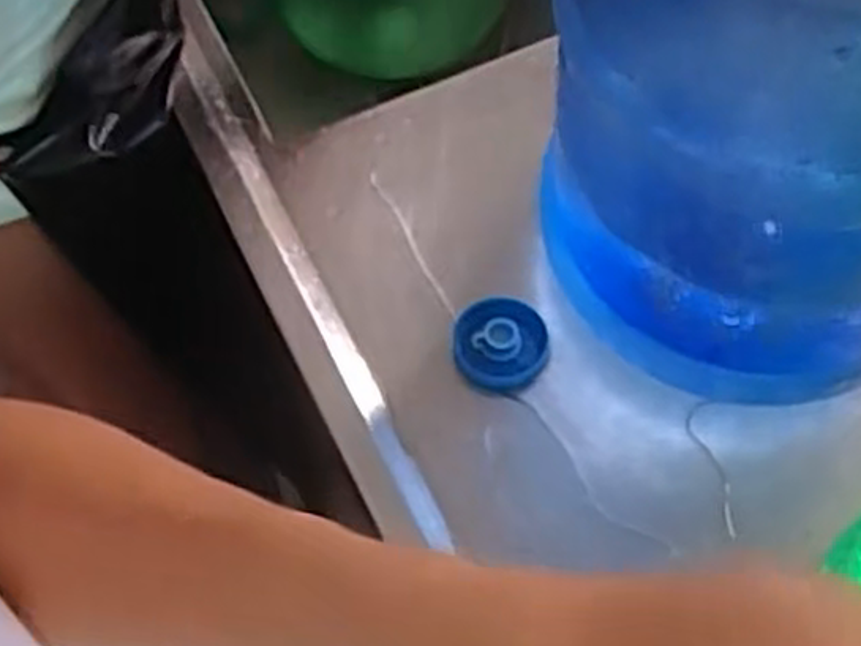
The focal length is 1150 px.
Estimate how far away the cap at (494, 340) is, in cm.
69.6
